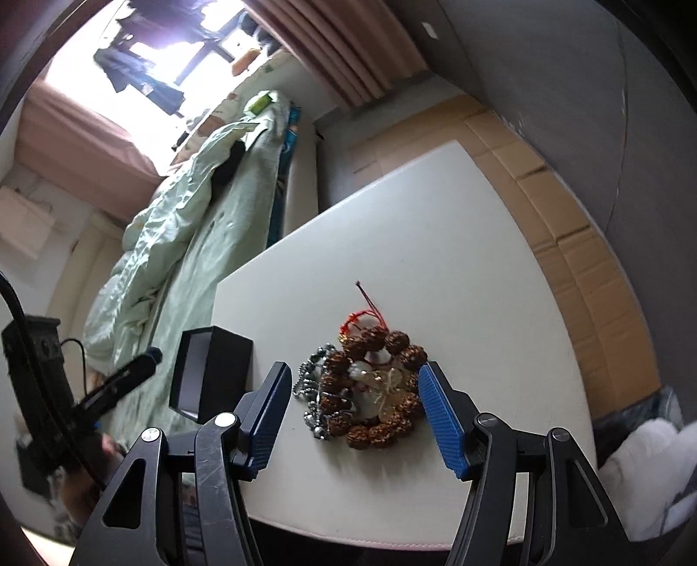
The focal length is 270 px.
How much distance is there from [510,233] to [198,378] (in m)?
0.410

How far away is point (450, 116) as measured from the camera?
0.907m

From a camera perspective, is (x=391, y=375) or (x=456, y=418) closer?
(x=456, y=418)

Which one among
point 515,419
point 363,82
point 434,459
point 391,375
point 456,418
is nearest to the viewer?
point 456,418

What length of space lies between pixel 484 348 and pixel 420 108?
4.405 feet

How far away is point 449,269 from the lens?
0.664 ft

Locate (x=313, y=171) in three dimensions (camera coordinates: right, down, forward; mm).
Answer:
(-169, -562, 1077)

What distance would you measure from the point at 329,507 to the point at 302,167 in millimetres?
1084

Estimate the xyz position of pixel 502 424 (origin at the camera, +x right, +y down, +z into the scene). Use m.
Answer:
(0.048, 0.040, 0.069)

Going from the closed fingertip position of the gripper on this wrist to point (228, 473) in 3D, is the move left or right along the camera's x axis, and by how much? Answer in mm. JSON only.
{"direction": "left", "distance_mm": 34}

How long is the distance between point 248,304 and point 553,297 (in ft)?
1.141

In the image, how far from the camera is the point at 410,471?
15.8 centimetres

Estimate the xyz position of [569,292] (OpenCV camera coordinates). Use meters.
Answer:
(0.501, -0.016, 0.471)

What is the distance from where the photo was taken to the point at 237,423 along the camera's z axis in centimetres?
7.4

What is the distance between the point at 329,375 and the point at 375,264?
11.1cm

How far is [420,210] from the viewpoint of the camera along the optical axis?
241mm

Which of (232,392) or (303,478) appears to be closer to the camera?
(303,478)

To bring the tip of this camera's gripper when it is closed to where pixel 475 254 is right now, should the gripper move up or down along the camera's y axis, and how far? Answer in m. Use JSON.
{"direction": "up", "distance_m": 0.071}

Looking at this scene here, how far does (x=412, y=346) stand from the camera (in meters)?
0.185

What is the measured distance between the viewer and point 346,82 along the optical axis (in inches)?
44.51

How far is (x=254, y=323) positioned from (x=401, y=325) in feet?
0.668

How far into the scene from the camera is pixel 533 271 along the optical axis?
0.158 metres

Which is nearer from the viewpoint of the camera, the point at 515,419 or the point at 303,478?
the point at 515,419

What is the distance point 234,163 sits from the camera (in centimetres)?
72.1

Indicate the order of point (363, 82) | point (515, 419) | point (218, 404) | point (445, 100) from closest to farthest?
point (515, 419), point (218, 404), point (445, 100), point (363, 82)

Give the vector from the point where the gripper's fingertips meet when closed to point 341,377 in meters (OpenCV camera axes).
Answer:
(-0.009, 0.024, 0.073)

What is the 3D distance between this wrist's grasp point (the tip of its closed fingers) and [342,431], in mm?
83
